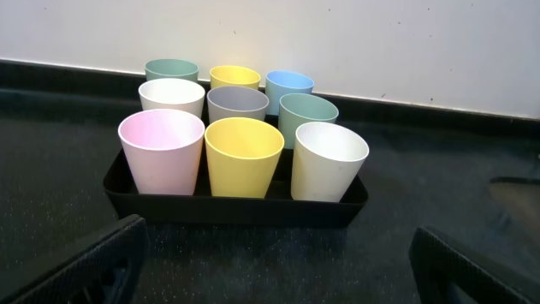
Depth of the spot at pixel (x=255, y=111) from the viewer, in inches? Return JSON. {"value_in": 12.2}
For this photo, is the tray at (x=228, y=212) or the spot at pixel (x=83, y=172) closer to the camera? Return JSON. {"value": "tray at (x=228, y=212)"}
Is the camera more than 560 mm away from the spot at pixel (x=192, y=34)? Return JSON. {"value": false}
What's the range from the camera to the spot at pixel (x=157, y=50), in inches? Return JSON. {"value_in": 16.9}
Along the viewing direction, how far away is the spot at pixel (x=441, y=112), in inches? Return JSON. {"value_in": 20.6}
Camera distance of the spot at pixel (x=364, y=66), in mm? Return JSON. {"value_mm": 468}
